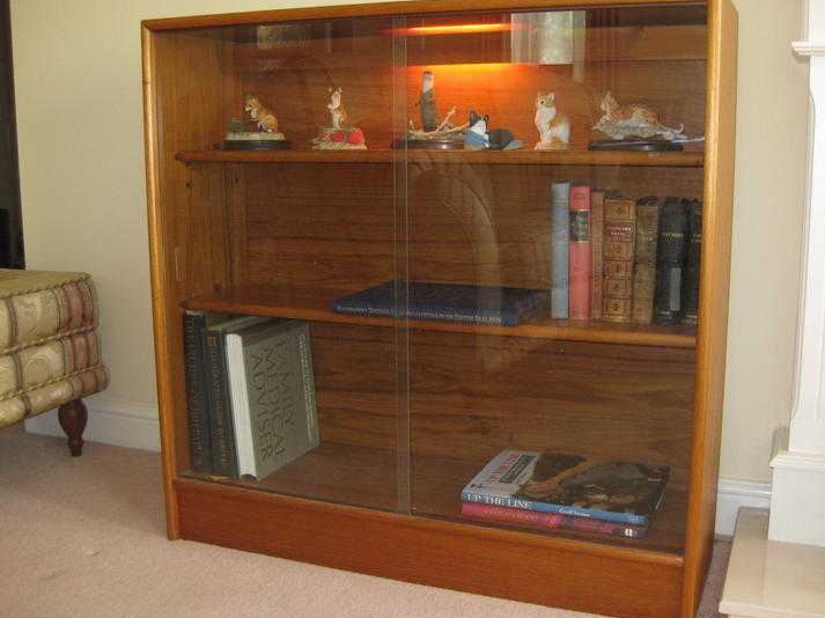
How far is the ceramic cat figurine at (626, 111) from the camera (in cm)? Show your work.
Edges: (599, 108), (656, 113)
Actual size ~ 10.3 cm
Apparent size = sqrt((656 - 599)**2 + (113 - 108)**2) = 57 px
Focal length ~ 940 px
Distance from the camera = focal length * actual size / apparent size = 940 * 10.3 / 57 = 169.9 cm
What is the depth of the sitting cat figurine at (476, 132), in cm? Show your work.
Edges: (475, 111), (475, 150)
Actual size ~ 7.6 cm
Apparent size = 150 - 111 = 39 px
Distance from the camera = focal length * actual size / apparent size = 940 * 7.6 / 39 = 183.2 cm
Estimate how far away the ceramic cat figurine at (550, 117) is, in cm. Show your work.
Edges: (550, 92), (553, 149)
Actual size ~ 10.8 cm
Apparent size = sqrt((553 - 550)**2 + (149 - 92)**2) = 57 px
Distance from the camera = focal length * actual size / apparent size = 940 * 10.8 / 57 = 178.1 cm
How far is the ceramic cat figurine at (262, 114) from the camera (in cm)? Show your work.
Edges: (245, 99), (278, 132)
Actual size ~ 9.9 cm
Apparent size = sqrt((278 - 245)**2 + (132 - 99)**2) = 47 px
Distance from the camera = focal length * actual size / apparent size = 940 * 9.9 / 47 = 198.0 cm
